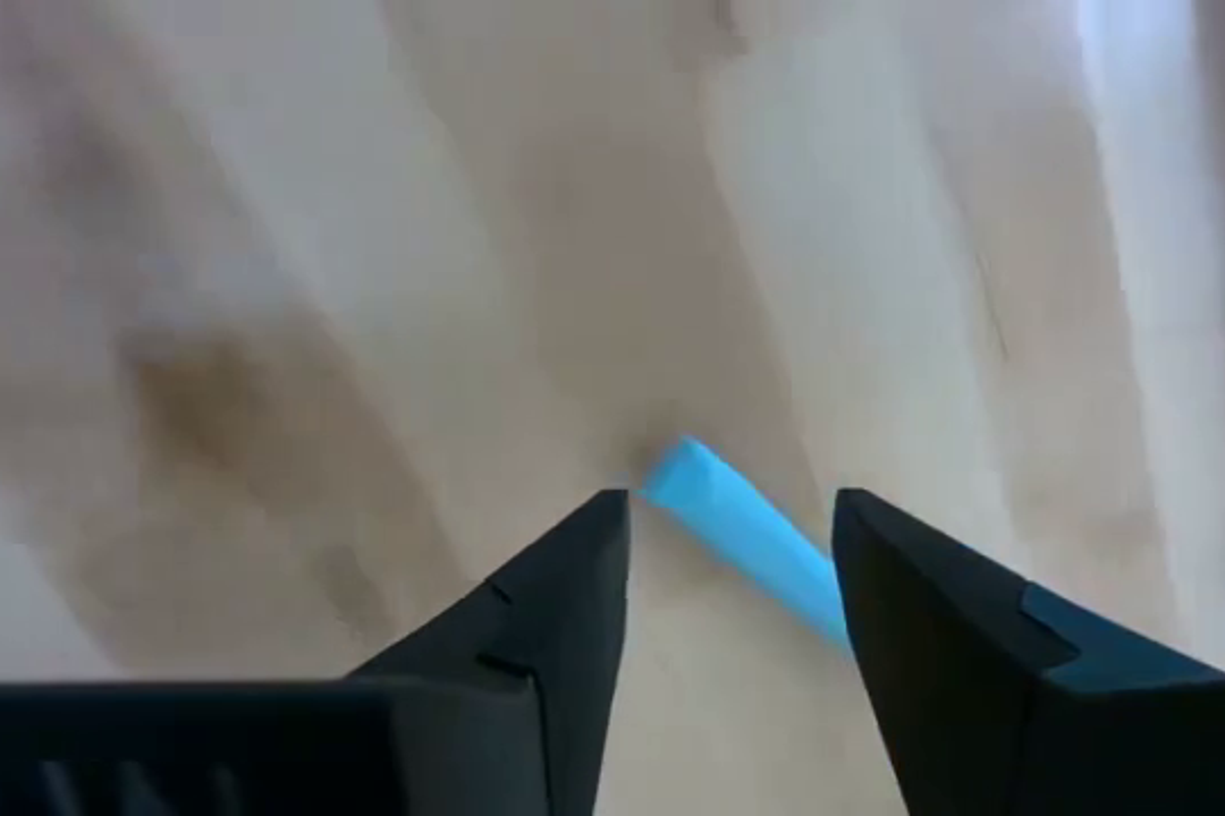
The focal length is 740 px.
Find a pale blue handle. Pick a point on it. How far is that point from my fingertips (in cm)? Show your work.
Where the fingertips would meet: pixel (753, 531), depth ~ 10.9 cm
Pale blue handle: pixel (695, 486), depth ~ 15.2 cm
Forward = object depth - fingertip depth = 15.2 - 10.9 = 4.3 cm
Right of the fingertips ~ -0.8 cm
Down from the fingertips ~ -0.2 cm
Straight-line distance = sqrt(forward**2 + right**2 + down**2) = sqrt(4.3**2 + (-0.8)**2 + (-0.2)**2) = 4.4 cm
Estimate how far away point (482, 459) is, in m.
0.141
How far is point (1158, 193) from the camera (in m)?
0.174
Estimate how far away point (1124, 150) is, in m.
0.169
